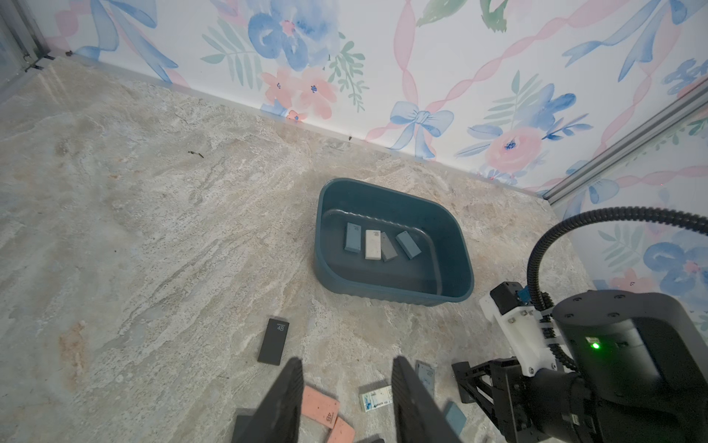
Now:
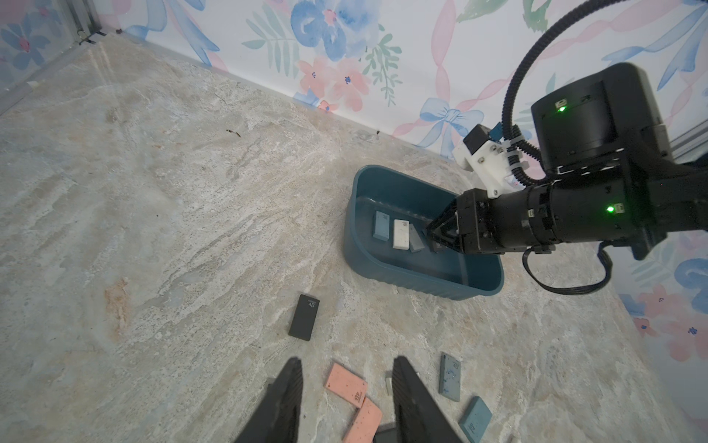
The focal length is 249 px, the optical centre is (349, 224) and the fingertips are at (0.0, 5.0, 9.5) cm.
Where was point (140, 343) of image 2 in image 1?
[99, 388]
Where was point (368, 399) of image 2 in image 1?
[340, 419]
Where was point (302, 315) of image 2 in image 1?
[271, 340]
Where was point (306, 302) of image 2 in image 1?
[274, 326]
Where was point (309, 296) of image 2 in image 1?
[278, 319]
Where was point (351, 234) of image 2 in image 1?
[318, 255]
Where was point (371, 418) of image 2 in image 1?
[343, 438]
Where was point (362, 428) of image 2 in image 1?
out of view
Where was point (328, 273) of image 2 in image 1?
[298, 292]
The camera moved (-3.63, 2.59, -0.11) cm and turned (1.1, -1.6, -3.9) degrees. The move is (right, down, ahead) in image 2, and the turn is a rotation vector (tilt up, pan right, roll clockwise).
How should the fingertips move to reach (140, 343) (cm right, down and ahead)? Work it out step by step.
In image 1: (99, 388)
Lens distortion: small
Without the rotation = (99, 388) rotated by (-1.1, 1.6, 3.9) degrees = (99, 373)
Disparity in x = 99 - 140 = -41 px
Pixels from centre = 99 - 349 = -250 px
Depth = (focal length * move right - pixels from centre * move ahead) / disparity = (249 * (-3.63) - (-250) * (-0.11)) / (-41) = (-903.87 - 27.5) / (-41) = -931.37 / (-41) = 22.7 cm
Right of the camera: about -19.1 cm
Down from the camera: about 10.1 cm
Offset = (right, down, depth) - fingertips = (-19.1, 10.1, 22.7) - (0.0, 5.0, 9.5) = (-19.1, 5.1, 13.2) cm
Between the fingers? no
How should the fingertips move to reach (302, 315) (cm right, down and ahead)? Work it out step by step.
In image 1: (271, 340)
Lens distortion: small
Without the rotation = (271, 340) rotated by (-1.1, 1.6, 3.9) degrees = (270, 339)
Disparity in x = 270 - 302 = -32 px
Pixels from centre = 270 - 349 = -79 px
Depth = (focal length * move right - pixels from centre * move ahead) / disparity = (249 * (-3.63) - (-79) * (-0.11)) / (-32) = (-903.87 - 8.69) / (-32) = -912.56 / (-32) = 28.5 cm
Right of the camera: about -5.3 cm
Down from the camera: about 9.7 cm
Offset = (right, down, depth) - fingertips = (-5.3, 9.7, 28.5) - (0.0, 5.0, 9.5) = (-5.3, 4.7, 19.0) cm
Between the fingers? no
